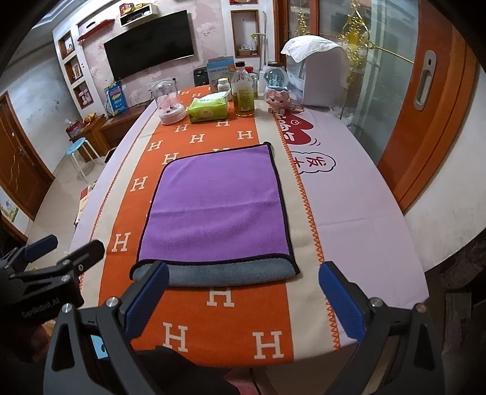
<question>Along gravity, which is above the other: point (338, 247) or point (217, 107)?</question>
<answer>point (217, 107)</answer>
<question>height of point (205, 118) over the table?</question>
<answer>16mm</answer>
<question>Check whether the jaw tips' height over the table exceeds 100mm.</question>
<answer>yes</answer>
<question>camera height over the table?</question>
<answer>306mm</answer>
